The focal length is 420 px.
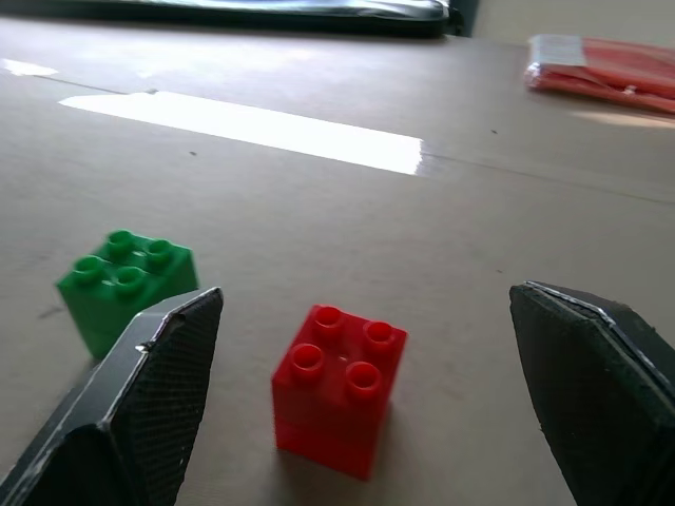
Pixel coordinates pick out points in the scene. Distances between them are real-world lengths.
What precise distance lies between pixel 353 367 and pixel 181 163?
19.5 cm

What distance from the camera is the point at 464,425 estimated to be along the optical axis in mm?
133

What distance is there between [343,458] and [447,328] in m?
0.07

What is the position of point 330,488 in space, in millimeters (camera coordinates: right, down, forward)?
(0, 67, 119)

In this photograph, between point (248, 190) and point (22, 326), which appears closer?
point (22, 326)

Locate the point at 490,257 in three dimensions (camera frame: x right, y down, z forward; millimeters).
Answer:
(77, 1, 201)

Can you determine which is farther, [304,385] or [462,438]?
[462,438]

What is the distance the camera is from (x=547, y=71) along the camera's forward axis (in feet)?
1.29

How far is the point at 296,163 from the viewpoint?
262mm

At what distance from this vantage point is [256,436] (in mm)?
128

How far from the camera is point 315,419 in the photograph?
0.11 metres

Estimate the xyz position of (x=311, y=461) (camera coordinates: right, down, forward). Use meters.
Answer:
(-0.006, 0.062, 0.124)

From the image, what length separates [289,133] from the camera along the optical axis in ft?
0.97

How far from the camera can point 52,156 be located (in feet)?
0.82

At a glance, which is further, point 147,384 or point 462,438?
point 462,438

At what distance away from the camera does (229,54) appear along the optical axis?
429mm

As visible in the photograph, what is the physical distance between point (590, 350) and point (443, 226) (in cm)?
15.6

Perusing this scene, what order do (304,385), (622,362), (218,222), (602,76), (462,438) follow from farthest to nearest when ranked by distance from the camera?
(602,76) > (218,222) > (462,438) > (304,385) > (622,362)

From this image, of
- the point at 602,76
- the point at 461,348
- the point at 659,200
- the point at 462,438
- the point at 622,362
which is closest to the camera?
the point at 622,362

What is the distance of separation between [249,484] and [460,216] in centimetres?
16.8

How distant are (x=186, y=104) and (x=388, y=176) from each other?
6.97 inches

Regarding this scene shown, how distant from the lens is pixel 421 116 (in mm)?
333
